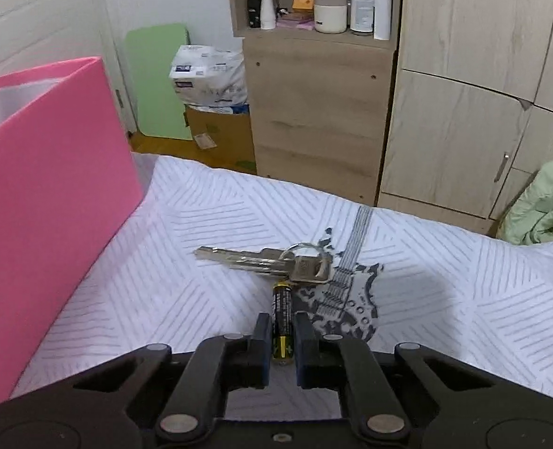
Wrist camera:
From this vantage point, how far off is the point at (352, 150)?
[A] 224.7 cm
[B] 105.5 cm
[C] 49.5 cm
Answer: B
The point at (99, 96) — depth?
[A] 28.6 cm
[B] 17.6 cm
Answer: B
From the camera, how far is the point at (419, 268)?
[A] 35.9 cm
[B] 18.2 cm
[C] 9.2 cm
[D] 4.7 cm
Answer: B
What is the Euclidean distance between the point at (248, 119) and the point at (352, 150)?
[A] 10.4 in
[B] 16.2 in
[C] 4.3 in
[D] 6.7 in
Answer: B
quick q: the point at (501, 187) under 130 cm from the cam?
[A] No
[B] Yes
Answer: B
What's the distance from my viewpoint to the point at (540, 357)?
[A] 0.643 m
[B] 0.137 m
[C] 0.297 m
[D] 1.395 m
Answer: B
